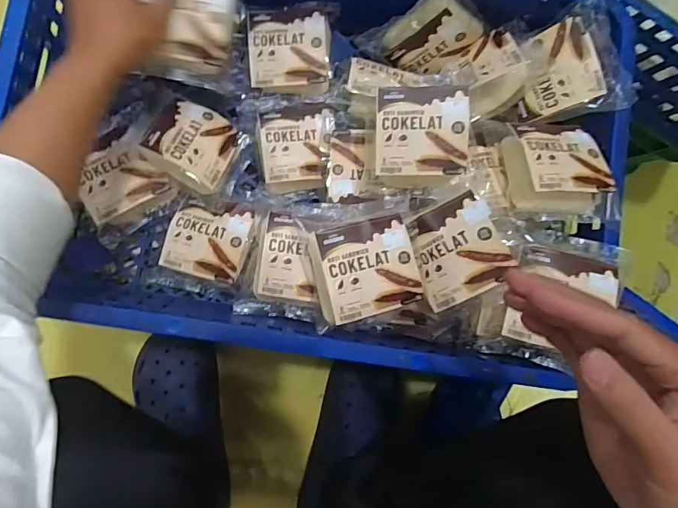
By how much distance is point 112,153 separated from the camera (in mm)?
448

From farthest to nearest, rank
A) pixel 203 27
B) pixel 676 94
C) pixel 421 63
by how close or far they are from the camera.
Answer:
1. pixel 676 94
2. pixel 421 63
3. pixel 203 27

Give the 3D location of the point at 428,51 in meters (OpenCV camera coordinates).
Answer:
(0.103, -0.236, 0.506)

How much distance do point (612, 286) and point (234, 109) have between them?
43.1 centimetres

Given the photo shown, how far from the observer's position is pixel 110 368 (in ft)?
1.929

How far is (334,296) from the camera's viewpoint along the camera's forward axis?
16.31 inches

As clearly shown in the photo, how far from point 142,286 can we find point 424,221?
12.70 inches

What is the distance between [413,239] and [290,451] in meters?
0.408

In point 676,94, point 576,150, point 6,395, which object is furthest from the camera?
point 676,94

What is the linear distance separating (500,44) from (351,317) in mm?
334

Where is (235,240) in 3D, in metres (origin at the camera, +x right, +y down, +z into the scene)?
(-0.113, -0.016, 0.465)

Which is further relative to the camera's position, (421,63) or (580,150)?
(421,63)

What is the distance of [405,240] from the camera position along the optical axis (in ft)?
1.404

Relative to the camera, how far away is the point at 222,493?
2.017 feet

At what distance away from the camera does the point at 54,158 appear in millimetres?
291

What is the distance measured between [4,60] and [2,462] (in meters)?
0.344

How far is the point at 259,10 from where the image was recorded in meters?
0.501

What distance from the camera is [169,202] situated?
1.579 ft

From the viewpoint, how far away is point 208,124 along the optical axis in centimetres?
47.2

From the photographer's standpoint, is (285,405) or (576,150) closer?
(576,150)

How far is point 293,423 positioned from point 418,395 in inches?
7.86

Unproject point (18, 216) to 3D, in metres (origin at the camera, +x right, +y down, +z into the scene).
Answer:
(-0.195, -0.023, 0.248)
